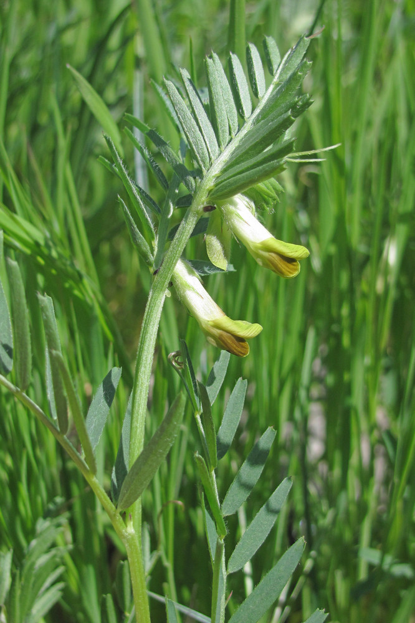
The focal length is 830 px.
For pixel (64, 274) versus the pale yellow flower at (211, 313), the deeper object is pixel (64, 274).
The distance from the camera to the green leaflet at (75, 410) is 0.15 meters.
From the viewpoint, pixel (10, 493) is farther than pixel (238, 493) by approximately 0.04 meters.
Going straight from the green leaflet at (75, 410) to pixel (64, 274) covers 0.07 meters.
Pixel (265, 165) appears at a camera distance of 0.15 meters.
